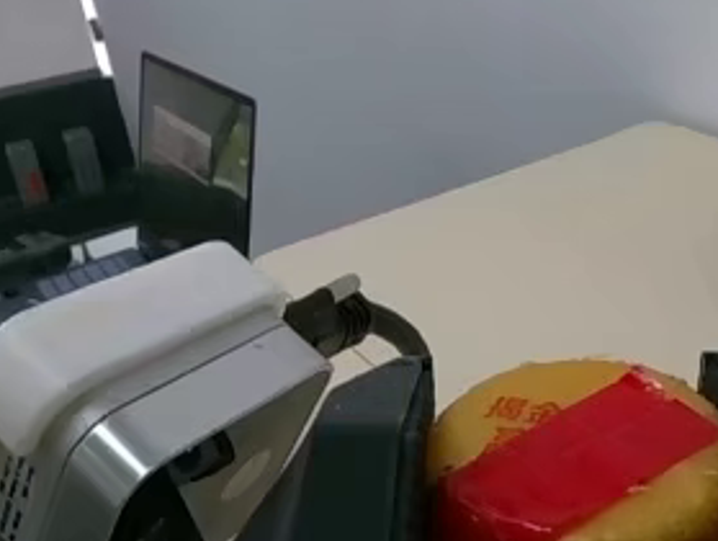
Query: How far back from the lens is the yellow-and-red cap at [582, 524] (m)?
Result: 0.076 m
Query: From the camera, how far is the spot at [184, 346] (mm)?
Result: 130 mm
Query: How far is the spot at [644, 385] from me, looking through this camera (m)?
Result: 0.091 m
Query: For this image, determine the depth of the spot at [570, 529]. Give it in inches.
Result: 3.0 in
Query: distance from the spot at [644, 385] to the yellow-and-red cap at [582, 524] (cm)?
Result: 1.9 cm
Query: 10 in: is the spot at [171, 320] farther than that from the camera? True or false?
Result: false
